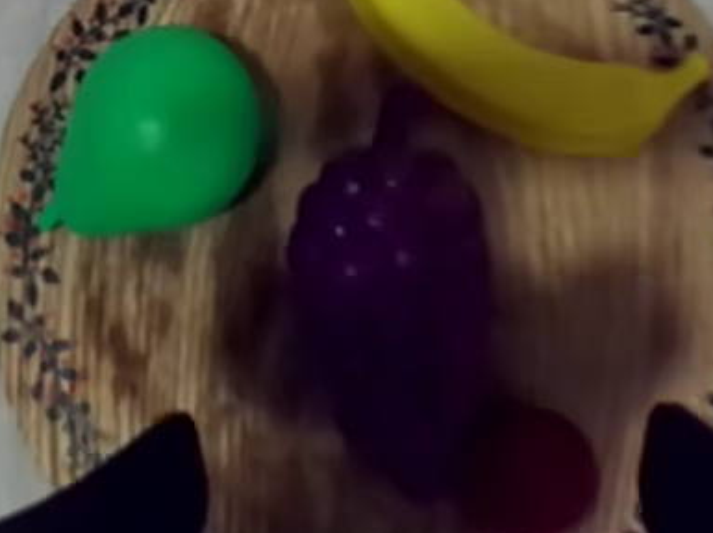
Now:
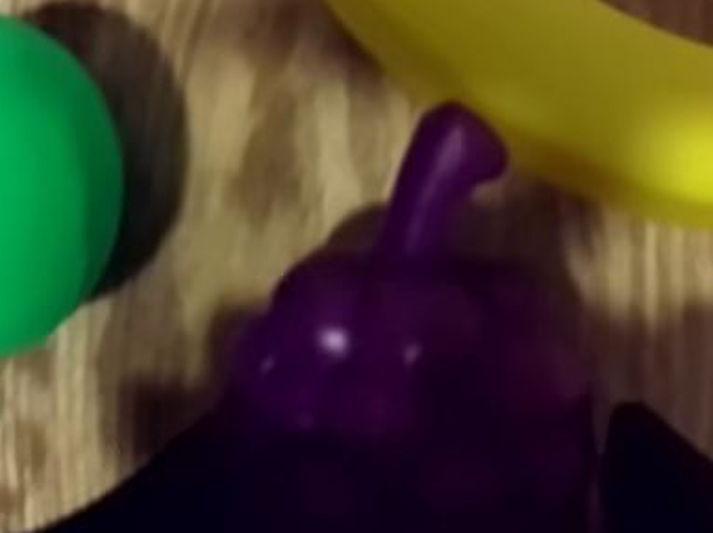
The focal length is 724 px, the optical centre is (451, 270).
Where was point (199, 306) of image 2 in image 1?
[288, 212]
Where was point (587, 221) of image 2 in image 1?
[508, 155]
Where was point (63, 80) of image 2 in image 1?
[240, 69]
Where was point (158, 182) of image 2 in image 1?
[263, 141]
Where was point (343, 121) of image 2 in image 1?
[371, 104]
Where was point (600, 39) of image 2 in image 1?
[513, 55]
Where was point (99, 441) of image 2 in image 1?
[213, 308]
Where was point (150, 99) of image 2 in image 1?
[259, 93]
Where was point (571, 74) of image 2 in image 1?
[499, 71]
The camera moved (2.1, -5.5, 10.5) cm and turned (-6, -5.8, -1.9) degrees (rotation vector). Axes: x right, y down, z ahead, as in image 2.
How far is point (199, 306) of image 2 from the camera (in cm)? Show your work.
In image 1: (288, 212)
Lens distortion: too large to triangulate
Depth by eye ~ 14.3 cm
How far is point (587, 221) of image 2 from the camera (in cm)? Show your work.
In image 1: (508, 155)
Lens distortion: small
Without the rotation = (508, 155) rotated by (6, 5.8, 1.9) degrees = (590, 77)
Shift in y = 77 - 221 = -144 px
Pixels from centre = 77 - 270 = -193 px
Depth = (focal length * move down - pixels from centre * move ahead) / shift = (724 * (-5.5) - (-193) * 10.5) / (-144) = (-3982 - (-2026.5)) / (-144) = -1955.5 / (-144) = 13.6 cm
